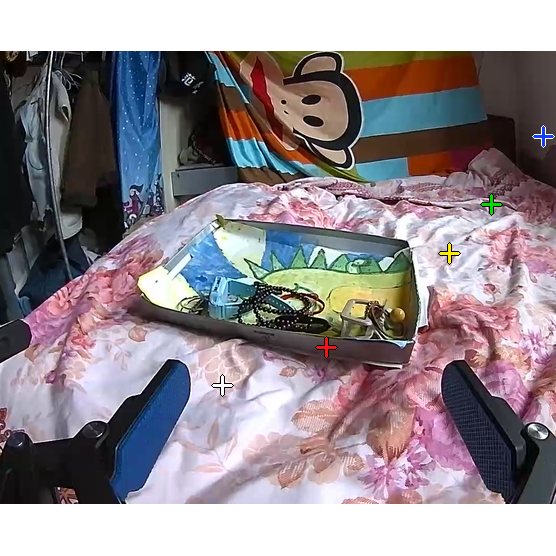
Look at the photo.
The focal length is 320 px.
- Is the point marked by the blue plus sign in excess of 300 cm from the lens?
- no
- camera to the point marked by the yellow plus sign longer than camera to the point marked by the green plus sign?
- no
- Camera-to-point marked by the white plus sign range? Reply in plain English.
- The point marked by the white plus sign sits about 31.1 cm away.
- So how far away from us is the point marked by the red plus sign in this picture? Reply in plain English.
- Looks like 33.0 cm.
